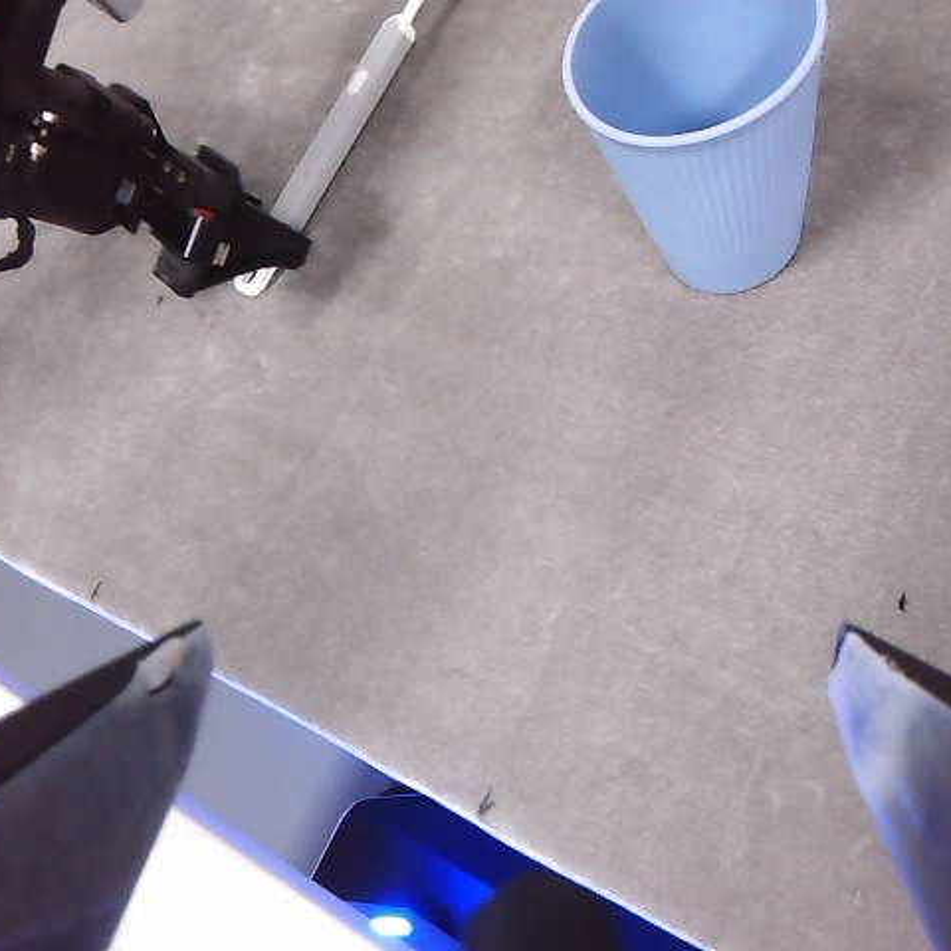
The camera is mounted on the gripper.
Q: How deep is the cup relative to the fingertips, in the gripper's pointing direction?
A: Depth-wise, along the approach, the cup lies in front of the fingers by 25.5 centimetres.
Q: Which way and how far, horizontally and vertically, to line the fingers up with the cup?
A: In the plane perpendicular to the gripper's axis, the tool must move to align with the cup by 6.4 centimetres right and 8.3 centimetres up.
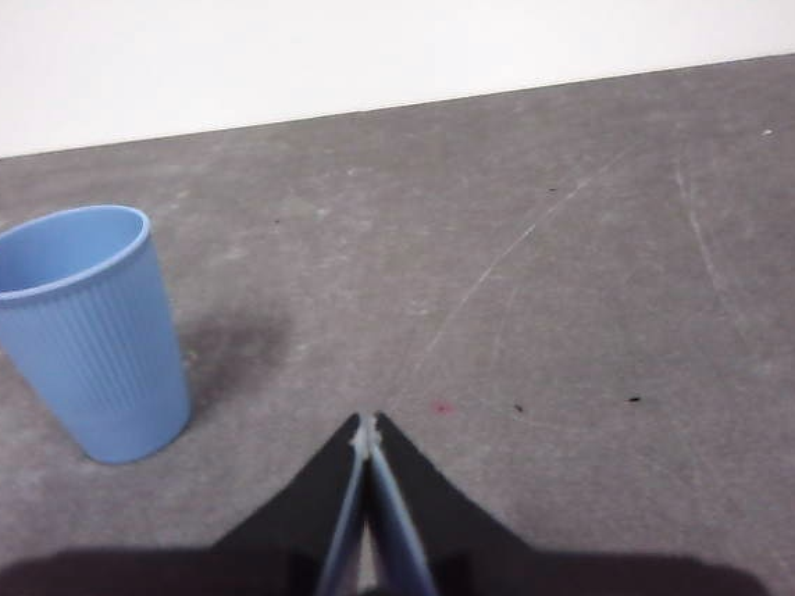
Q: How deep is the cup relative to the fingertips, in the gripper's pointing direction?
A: Depth-wise, along the approach, the cup lies in front of the fingers by 11.7 centimetres.
